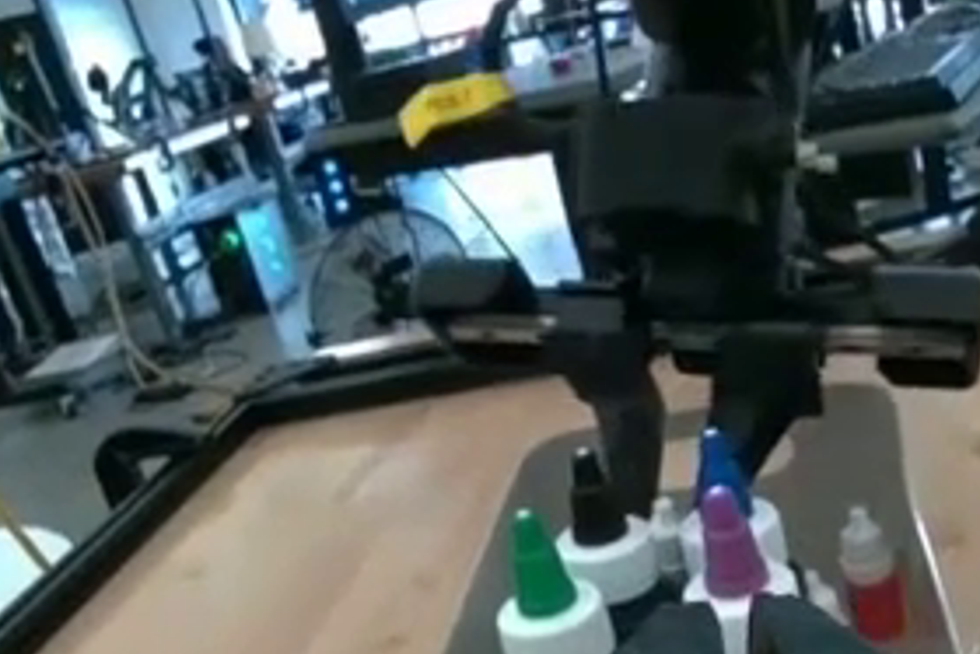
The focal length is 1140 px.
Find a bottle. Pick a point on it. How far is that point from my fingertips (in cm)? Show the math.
Where the fingertips would meet: pixel (719, 627), depth: about 11.0 cm
Bottle: pixel (554, 627), depth: about 27.4 cm
Ahead = object depth - fingertip depth = 27.4 - 11.0 = 16.4 cm
Right of the fingertips: about -2.4 cm
Down from the fingertips: about 2.9 cm
Distance = sqrt(ahead^2 + right^2 + down^2) = sqrt(16.4^2 + (-2.4)^2 + 2.9^2) = 16.8 cm
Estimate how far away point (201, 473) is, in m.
0.74
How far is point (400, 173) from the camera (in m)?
1.32
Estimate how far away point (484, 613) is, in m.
0.34
